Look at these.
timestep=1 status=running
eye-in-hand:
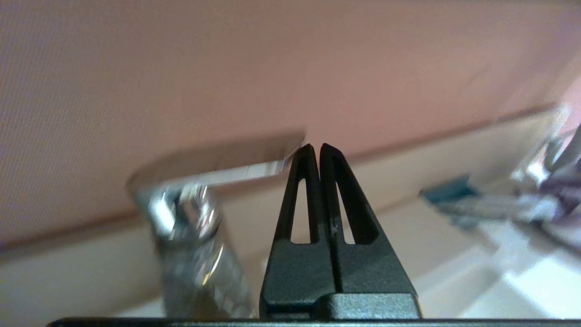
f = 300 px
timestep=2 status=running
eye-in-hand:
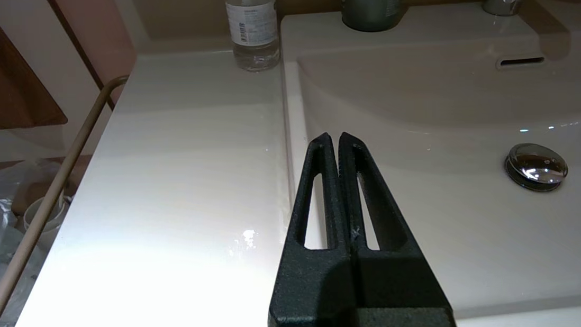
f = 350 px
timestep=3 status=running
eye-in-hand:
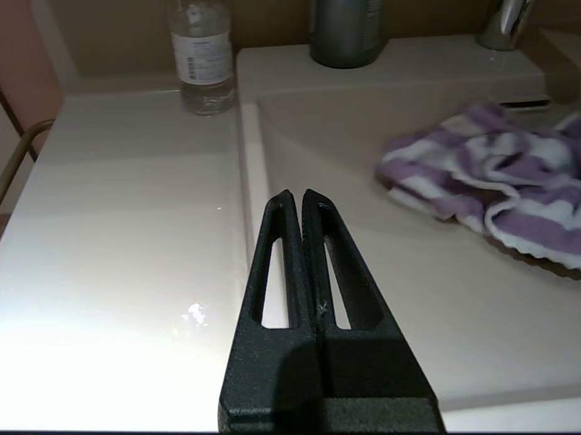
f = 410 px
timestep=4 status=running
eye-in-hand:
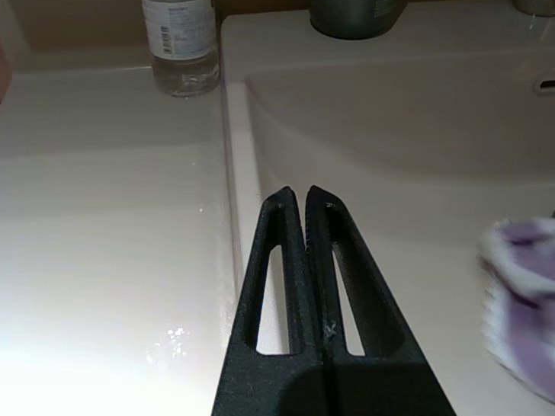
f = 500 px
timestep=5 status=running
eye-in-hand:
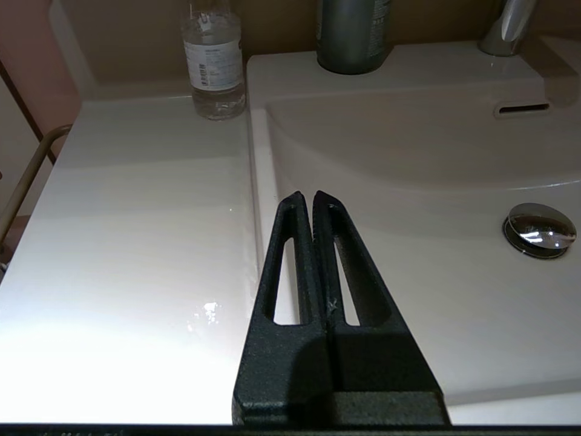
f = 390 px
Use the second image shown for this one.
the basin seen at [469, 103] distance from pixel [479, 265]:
0.220 meters
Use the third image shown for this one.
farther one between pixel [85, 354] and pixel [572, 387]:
pixel [572, 387]
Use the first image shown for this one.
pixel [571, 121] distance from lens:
0.485 meters
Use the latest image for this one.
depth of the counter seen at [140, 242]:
0.342 meters
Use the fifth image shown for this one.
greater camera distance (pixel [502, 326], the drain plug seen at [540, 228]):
the drain plug seen at [540, 228]
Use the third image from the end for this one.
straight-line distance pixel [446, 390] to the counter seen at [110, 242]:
0.300 meters
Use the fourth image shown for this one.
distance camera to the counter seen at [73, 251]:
0.339 meters
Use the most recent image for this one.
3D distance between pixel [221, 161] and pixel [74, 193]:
0.153 meters
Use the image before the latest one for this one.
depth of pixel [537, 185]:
0.479 meters
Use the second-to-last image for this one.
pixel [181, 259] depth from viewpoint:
0.336 meters
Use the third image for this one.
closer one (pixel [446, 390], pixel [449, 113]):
pixel [446, 390]
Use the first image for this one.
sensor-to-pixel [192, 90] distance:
0.192 meters
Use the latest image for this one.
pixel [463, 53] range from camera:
0.473 meters
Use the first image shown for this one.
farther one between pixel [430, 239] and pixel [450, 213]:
pixel [450, 213]
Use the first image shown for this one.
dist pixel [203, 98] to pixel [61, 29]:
0.081 meters
